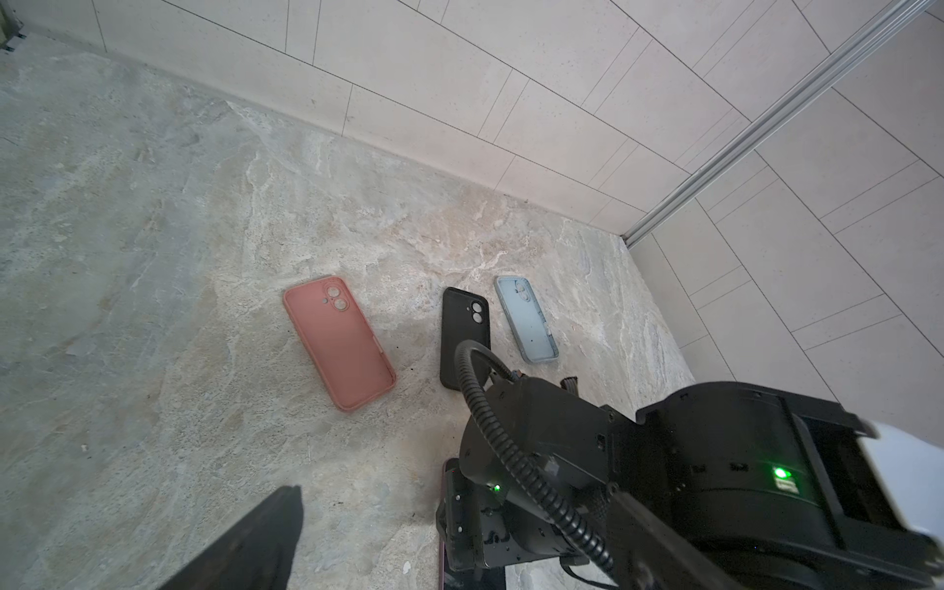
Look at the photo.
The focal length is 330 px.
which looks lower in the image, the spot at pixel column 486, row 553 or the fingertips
the spot at pixel column 486, row 553
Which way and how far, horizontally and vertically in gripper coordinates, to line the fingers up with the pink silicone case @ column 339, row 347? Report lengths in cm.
12.8cm to the left, then 11.2cm down
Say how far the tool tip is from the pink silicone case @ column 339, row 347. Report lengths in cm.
31.1cm
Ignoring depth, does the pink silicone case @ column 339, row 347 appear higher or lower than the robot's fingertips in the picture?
higher
